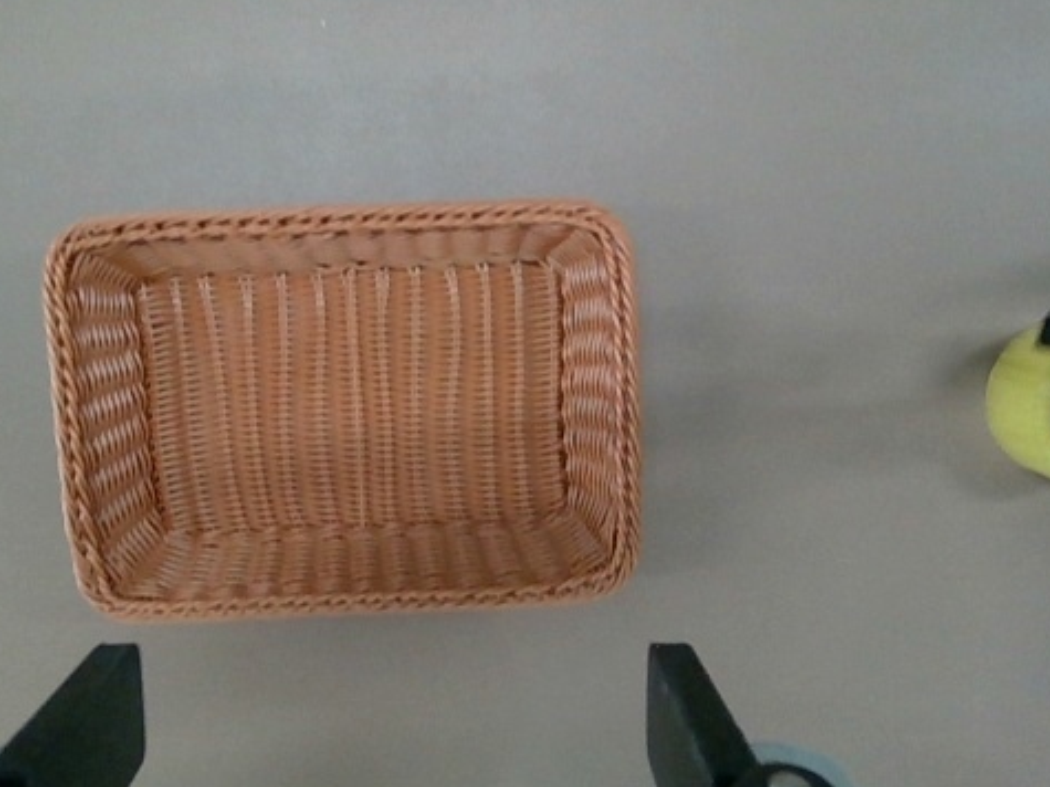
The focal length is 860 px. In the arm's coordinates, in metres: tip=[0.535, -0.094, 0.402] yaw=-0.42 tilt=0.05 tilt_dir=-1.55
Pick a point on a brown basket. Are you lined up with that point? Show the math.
Brown basket: pixel (328, 407)
Spot straight below the gripper: (421, 350)
Error right in the picture ≈ -0.062 m
Error up in the picture ≈ -0.035 m
Picture right, in the arm's axes = (cos(yaw), sin(yaw)) = (cos(-0.42), sin(-0.42)) = (0.913, -0.408)
Picture up, in the arm's axes = (-sin(yaw), cos(yaw)) = (0.408, 0.913)
Move = error right × picture right + error up × picture up = -0.062 × (0.913, -0.408) + (-0.035) × (0.408, 0.913) = (-0.071, -0.007) m
Target = tip + move = (0.535, -0.094) + (-0.071, -0.007) = (0.464, -0.101) m
Distance to move = √((-0.071)² + (-0.007)²) = 0.071 m
Lined up (within 0.02 m)? 0.071 ≥ 0.02, so no
